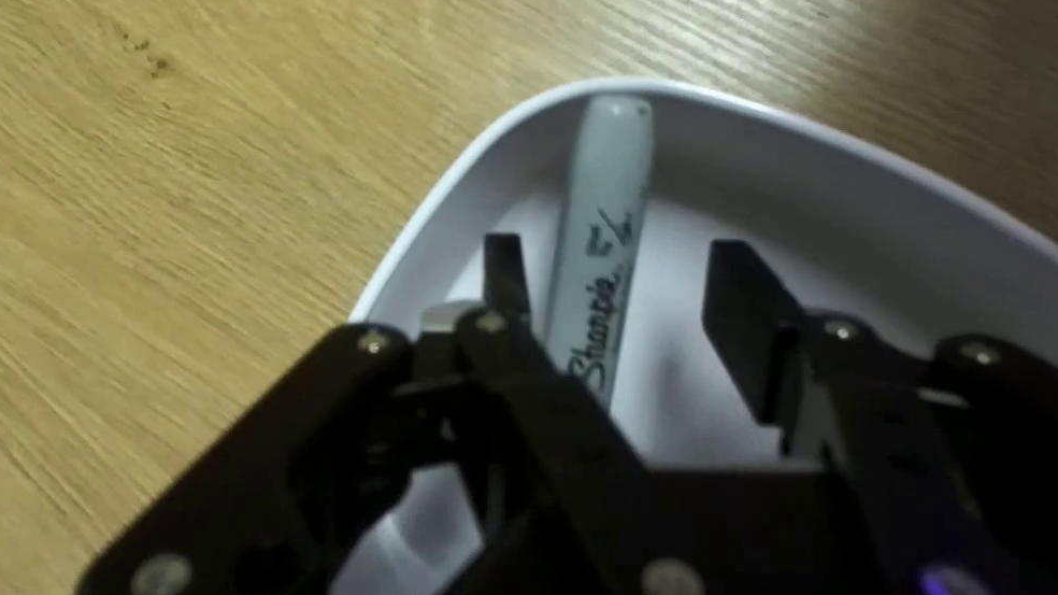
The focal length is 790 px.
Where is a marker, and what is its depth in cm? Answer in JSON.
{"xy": [608, 224], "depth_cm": 17.7}
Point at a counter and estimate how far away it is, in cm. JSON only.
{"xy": [195, 114], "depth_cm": 27.0}
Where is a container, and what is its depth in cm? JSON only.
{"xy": [765, 174], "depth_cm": 20.4}
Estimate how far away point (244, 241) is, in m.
0.263
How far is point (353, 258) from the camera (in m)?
0.255
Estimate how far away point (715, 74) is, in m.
0.234
